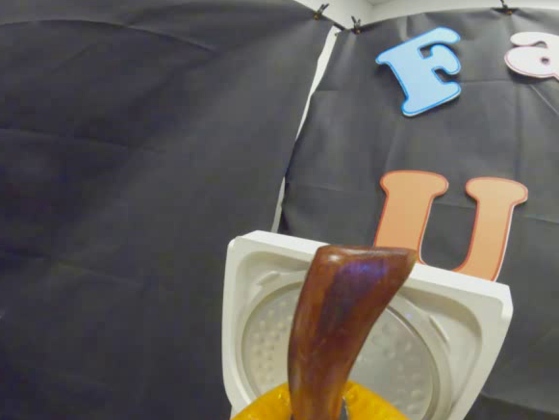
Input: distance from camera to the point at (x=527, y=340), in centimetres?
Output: Estimated at 34 cm.
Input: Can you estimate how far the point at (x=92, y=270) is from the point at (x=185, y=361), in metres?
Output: Somewhere around 0.40 m.
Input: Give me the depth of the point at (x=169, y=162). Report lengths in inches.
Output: 32 in, roughly.
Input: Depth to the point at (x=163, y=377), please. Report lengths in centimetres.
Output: Close to 69 cm.
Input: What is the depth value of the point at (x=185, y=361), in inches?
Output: Depth: 28 in.
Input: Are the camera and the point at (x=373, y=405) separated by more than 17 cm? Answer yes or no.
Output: No.
